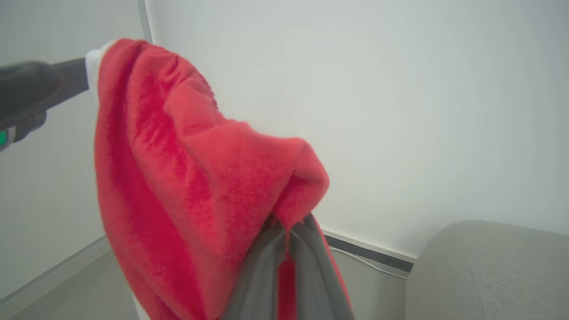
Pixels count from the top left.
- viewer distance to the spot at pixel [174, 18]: 70.0 cm.
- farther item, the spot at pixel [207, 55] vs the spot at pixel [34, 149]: The spot at pixel [207, 55].
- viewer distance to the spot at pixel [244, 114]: 73.8 cm.
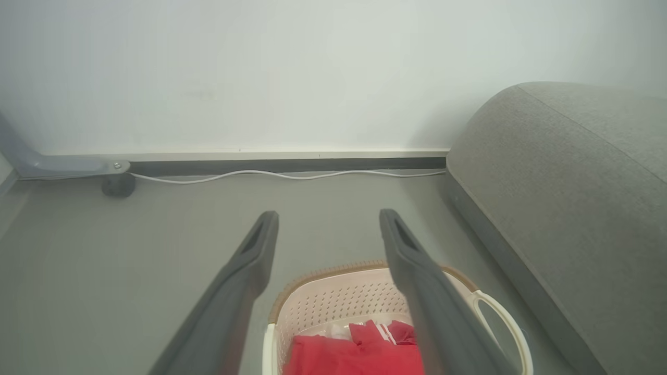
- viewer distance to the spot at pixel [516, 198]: 45.7 cm.
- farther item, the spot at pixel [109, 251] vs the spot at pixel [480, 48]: The spot at pixel [480, 48].
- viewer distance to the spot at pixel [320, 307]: 37.7 cm.
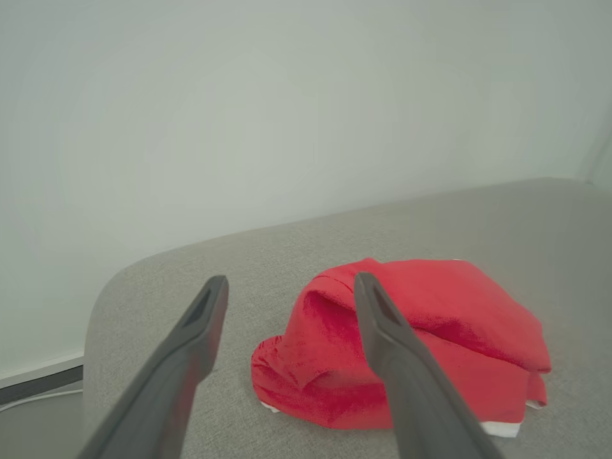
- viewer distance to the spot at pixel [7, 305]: 48.4 cm.
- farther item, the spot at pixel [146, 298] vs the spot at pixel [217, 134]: The spot at pixel [217, 134].
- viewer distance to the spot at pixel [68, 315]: 52.8 cm.
